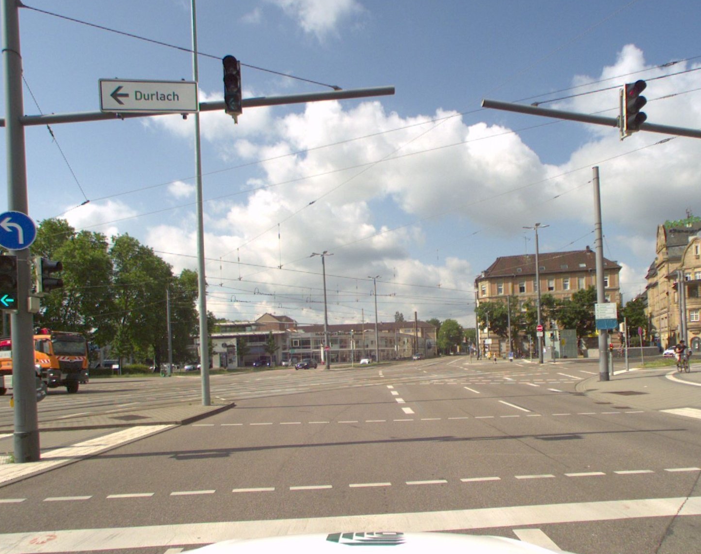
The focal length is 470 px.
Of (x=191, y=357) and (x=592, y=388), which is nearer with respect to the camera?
(x=592, y=388)

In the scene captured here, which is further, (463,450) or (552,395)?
(552,395)

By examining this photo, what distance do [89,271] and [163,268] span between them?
24.9m

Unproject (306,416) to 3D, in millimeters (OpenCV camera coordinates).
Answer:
(-1188, 3709, 12341)

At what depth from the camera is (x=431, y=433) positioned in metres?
9.08

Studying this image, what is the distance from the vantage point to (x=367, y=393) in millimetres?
19153

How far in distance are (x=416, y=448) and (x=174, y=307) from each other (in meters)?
66.6

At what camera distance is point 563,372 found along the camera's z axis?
2980cm

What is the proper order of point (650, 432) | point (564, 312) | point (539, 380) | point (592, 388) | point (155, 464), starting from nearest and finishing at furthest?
point (155, 464) < point (650, 432) < point (592, 388) < point (539, 380) < point (564, 312)

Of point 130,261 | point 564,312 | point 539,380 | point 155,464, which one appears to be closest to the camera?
point 155,464

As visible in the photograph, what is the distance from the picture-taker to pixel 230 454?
7.40m

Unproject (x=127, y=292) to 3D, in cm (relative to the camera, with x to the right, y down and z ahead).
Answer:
(-3115, 228, 6742)

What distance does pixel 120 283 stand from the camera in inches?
2529

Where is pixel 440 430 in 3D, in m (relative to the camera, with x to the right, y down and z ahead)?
(1.87, 3.15, 9.43)

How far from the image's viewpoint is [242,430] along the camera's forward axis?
9840 millimetres

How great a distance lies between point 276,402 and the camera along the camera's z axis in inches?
633

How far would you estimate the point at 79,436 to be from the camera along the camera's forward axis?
9.71 meters

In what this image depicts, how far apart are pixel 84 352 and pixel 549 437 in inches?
1077

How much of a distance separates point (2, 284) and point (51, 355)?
41574mm

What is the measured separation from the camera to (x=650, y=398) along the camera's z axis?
1446cm

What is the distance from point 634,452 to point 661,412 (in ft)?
20.3

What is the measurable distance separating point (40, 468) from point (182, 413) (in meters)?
5.93

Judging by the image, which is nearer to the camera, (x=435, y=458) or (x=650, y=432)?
(x=435, y=458)
